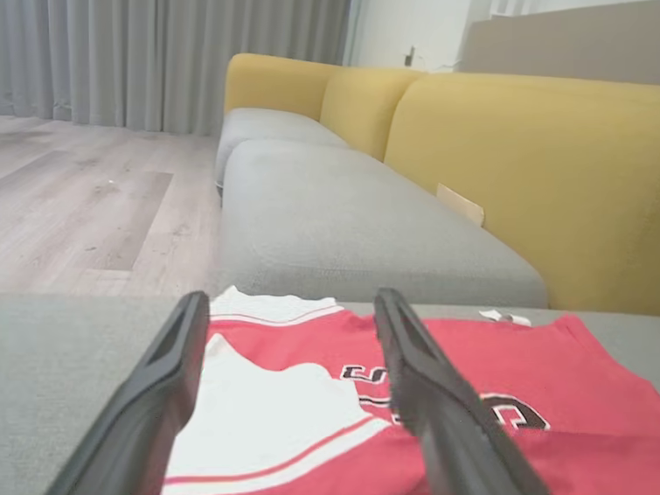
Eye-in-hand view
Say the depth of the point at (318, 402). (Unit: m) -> 0.295 m
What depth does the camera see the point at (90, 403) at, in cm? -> 27.2 cm
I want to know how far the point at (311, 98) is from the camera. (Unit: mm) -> 2779 mm
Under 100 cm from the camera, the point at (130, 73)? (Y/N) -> N
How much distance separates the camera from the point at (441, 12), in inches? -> 79.7 in
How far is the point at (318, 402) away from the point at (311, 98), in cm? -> 270.5 cm
